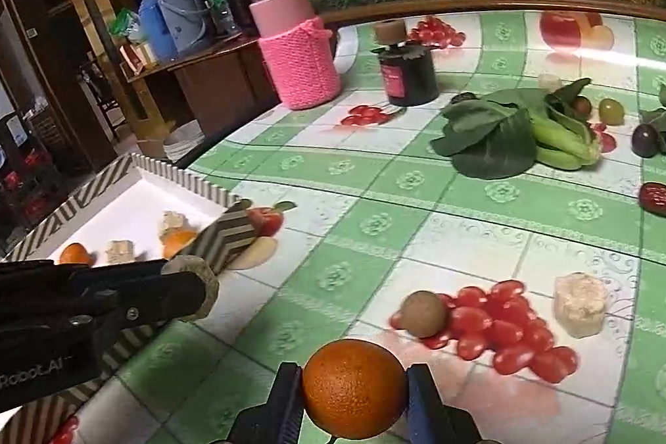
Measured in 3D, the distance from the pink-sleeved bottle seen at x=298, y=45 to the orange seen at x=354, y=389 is 41 centimeters.
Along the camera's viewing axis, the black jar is 37 centimeters out.
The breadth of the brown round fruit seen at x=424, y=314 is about 2 centimeters.
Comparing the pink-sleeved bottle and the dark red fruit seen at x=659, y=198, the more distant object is the pink-sleeved bottle.
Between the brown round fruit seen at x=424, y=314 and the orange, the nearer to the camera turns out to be the orange.
